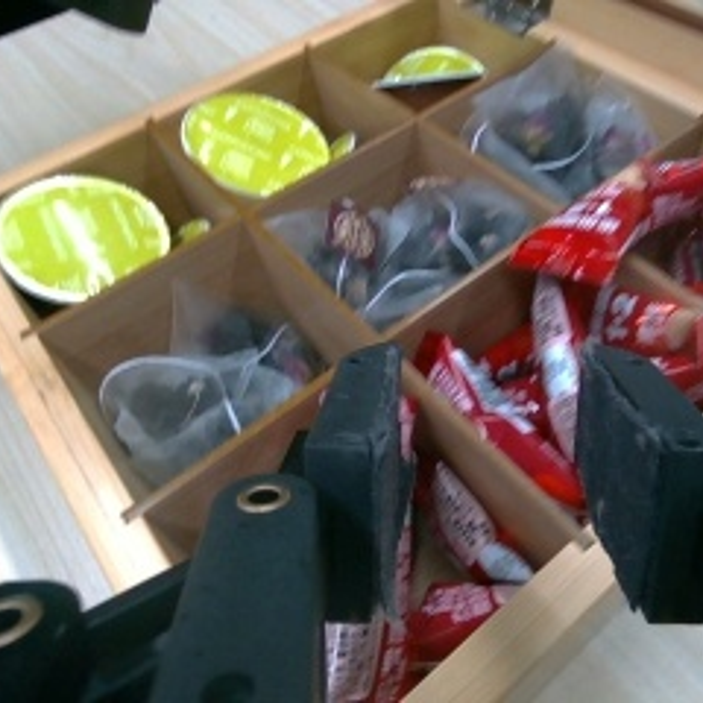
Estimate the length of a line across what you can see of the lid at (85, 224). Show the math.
Real span ≈ 5.1 cm
Edge pixels: (5, 270), (140, 194)
Span in the image = √((140 - 5)² + (270 - 194)²) = 155 px
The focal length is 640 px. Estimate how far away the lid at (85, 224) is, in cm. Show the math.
Depth = focal length × real span / span in the image = 640 × 5.1 / 155 = 21.1 cm
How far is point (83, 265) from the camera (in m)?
0.20
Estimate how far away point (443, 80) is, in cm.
23.0
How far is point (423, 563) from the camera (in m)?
0.18
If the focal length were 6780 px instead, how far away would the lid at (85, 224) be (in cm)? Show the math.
Depth = focal length × real span / span in the image = 6780 × 5.1 / 155 = 223.1 cm
